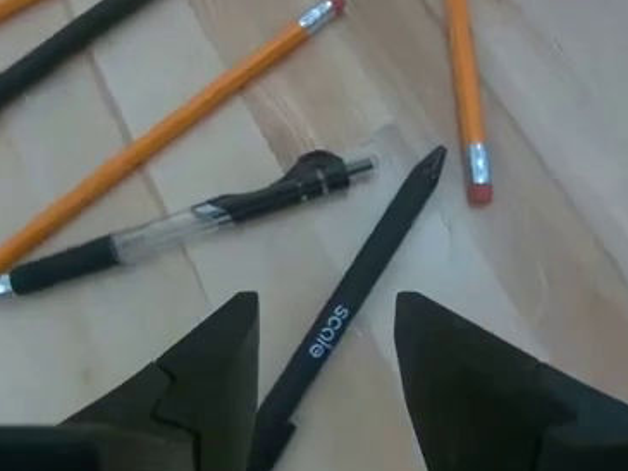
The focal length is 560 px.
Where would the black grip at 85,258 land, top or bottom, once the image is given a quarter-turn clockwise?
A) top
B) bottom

A) top

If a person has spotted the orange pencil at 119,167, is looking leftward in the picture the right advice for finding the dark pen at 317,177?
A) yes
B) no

B) no

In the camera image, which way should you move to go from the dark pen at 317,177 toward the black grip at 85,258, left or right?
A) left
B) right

A) left

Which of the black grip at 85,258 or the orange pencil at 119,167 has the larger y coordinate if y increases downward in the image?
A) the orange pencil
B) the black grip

B) the black grip

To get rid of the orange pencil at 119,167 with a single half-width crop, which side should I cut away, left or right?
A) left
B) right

A) left

